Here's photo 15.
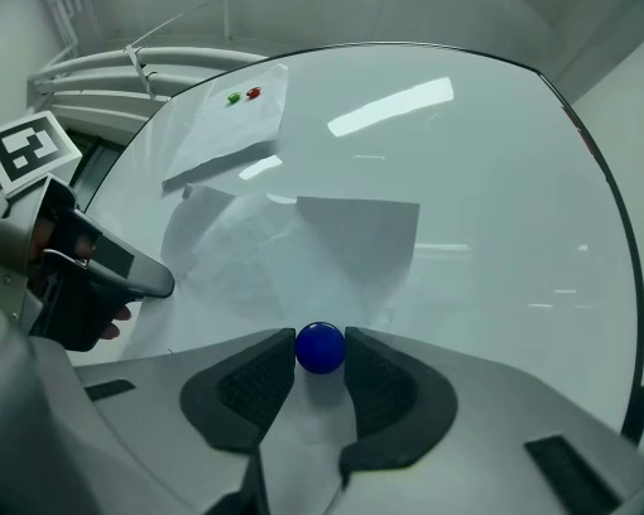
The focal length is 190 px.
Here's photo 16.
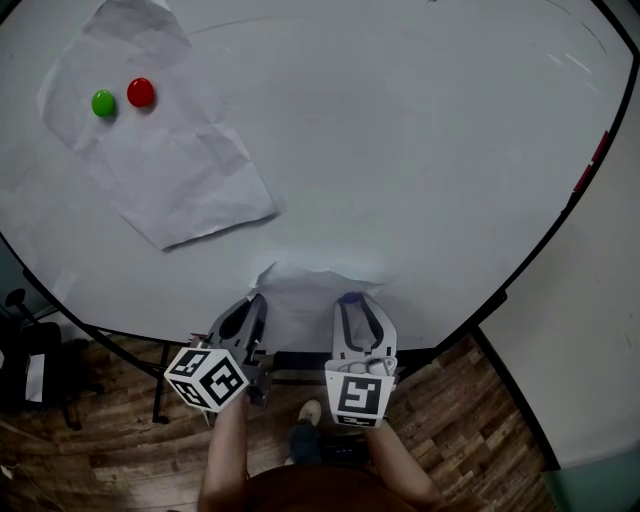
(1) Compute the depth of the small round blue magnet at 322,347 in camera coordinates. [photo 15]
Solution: 10.6 centimetres
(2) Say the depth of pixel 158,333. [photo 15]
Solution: 15.1 centimetres
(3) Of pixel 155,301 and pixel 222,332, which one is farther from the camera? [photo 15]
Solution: pixel 155,301
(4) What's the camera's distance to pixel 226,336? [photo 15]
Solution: 13.5 centimetres
